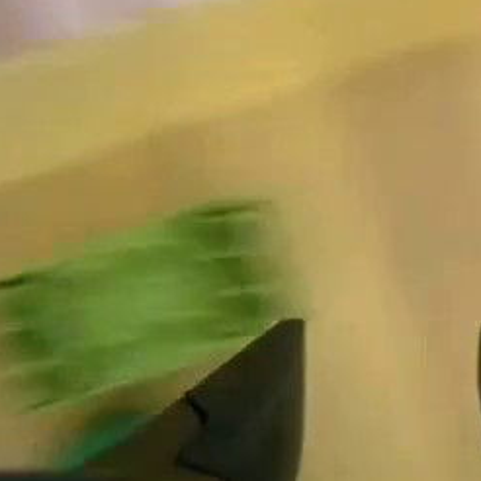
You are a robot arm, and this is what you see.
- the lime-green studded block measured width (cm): 3.5
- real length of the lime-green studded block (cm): 6.9
